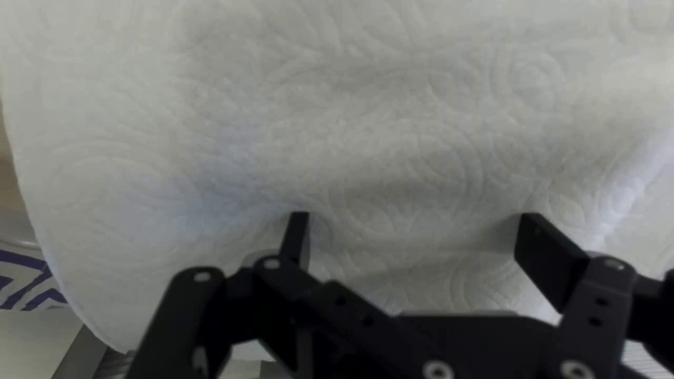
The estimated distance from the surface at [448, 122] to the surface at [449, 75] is 16 mm.
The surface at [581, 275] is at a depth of 121 mm.
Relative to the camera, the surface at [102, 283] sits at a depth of 156 mm.
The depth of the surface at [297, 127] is 130 mm.
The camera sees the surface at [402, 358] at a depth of 73 mm.
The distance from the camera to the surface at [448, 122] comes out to 133 mm.
